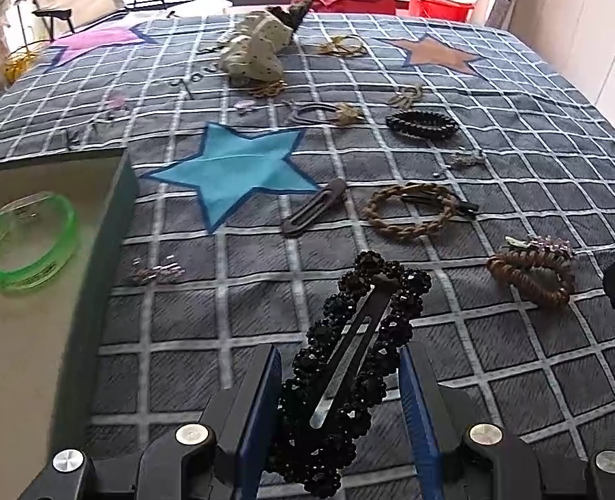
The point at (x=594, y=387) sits 19 cm from the camera.
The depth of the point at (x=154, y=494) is 6 cm.
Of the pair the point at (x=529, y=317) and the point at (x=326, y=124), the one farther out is the point at (x=326, y=124).
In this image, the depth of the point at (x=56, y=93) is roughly 39 cm.
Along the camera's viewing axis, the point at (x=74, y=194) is 27 cm out.
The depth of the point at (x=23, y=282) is 21 cm.
